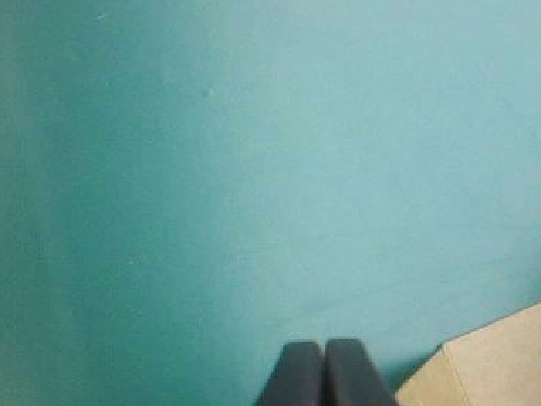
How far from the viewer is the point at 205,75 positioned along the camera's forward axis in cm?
29.9

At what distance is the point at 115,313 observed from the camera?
278 millimetres

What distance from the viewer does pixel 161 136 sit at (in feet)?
0.96

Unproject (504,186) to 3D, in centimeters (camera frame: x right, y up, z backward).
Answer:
(10.2, 0.7, -30.1)

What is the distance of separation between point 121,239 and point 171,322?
0.127 feet

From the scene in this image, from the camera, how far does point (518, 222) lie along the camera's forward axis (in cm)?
29.8

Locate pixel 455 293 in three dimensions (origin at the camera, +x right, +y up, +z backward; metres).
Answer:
(0.077, -0.038, -0.289)

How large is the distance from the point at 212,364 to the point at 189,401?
16mm

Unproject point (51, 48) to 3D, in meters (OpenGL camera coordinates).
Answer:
(-0.089, 0.063, -0.296)

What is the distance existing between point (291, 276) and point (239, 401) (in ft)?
0.17

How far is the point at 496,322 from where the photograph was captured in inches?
11.34

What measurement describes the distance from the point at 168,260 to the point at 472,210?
0.13 meters

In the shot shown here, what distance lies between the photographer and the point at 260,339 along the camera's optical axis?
28.0 centimetres

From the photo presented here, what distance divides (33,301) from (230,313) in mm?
75

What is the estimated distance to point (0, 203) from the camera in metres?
0.28

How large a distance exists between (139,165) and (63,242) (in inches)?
1.66

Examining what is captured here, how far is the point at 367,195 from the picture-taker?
11.61 inches

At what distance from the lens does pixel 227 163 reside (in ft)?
0.96
